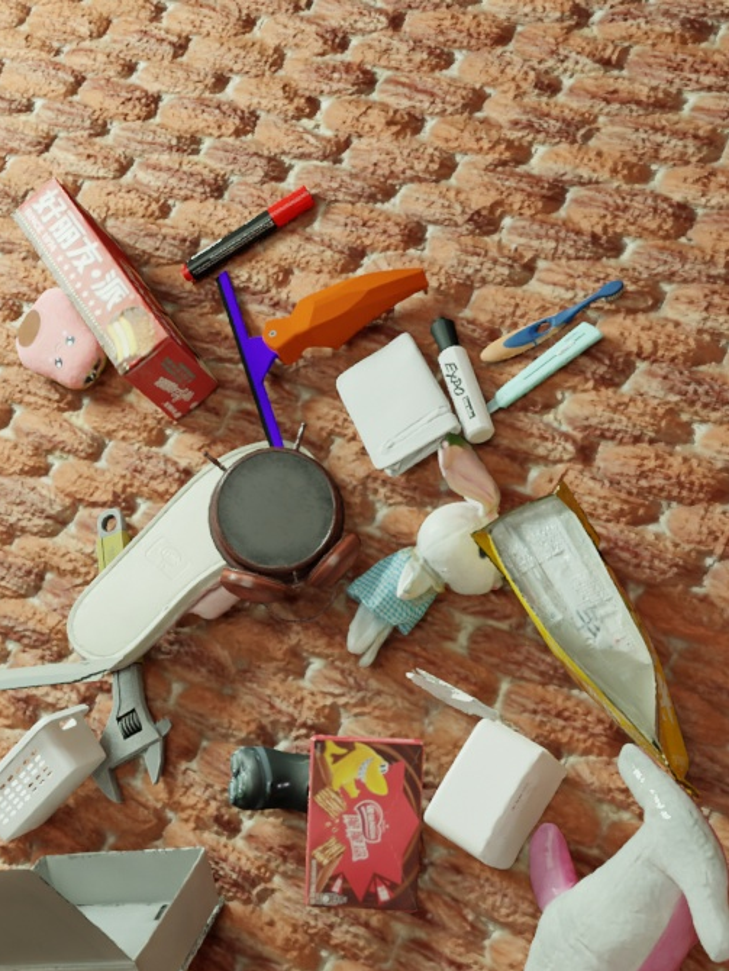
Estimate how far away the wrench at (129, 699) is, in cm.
121.0
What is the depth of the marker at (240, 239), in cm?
129.0
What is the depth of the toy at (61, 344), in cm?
131.3
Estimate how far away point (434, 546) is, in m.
1.03
